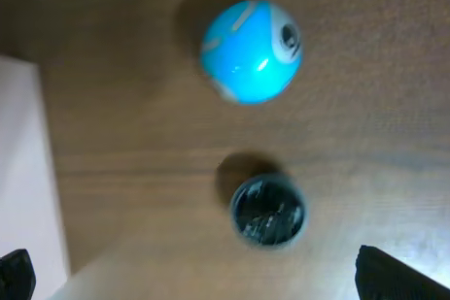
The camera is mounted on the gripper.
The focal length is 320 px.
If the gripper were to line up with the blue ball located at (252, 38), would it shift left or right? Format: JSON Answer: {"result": "right"}
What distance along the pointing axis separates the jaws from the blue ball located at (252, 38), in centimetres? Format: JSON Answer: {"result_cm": 10.8}
